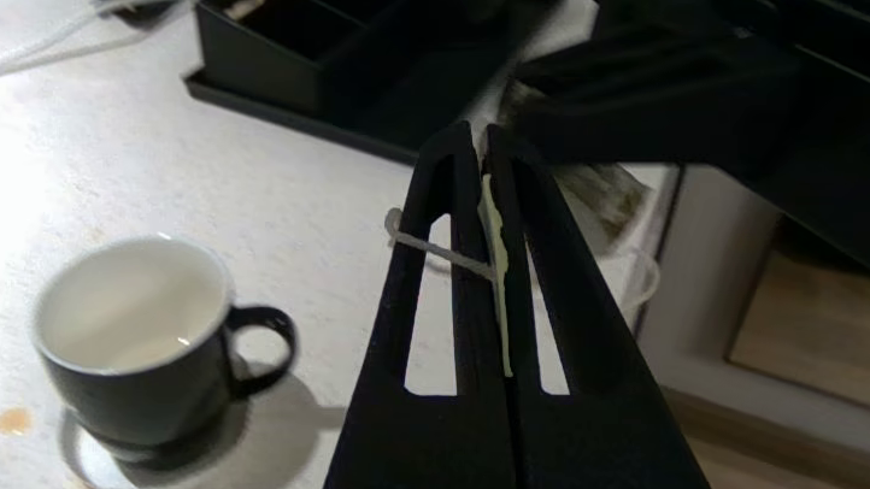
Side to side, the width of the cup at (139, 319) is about 8.9 centimetres.
